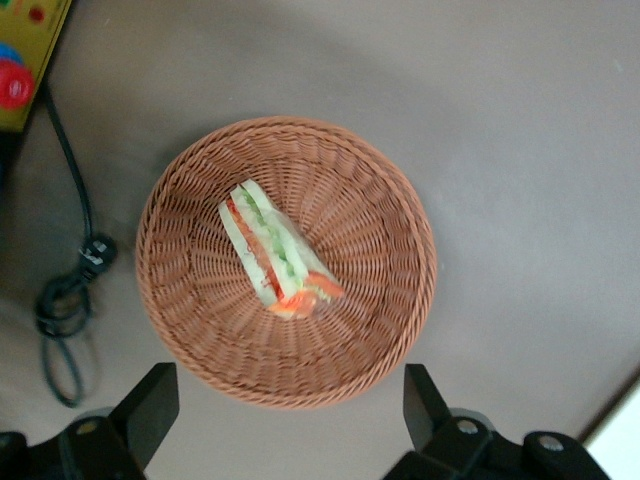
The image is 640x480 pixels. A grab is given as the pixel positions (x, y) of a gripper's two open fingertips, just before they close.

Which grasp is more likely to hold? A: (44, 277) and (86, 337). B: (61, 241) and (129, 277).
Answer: A

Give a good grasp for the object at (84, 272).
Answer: [[53, 266], [98, 293]]

